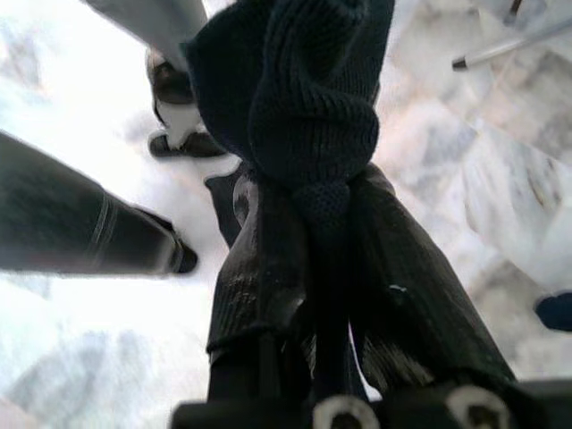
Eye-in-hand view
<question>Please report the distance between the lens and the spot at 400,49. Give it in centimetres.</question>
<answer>97 centimetres</answer>
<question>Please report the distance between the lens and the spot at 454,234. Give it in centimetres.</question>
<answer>94 centimetres</answer>
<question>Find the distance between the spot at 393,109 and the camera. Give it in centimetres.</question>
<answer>94 centimetres</answer>
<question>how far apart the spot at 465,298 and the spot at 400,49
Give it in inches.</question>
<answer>41 inches</answer>
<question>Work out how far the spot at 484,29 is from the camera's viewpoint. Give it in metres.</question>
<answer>1.02 metres</answer>
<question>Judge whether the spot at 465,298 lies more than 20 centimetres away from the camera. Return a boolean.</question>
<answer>false</answer>
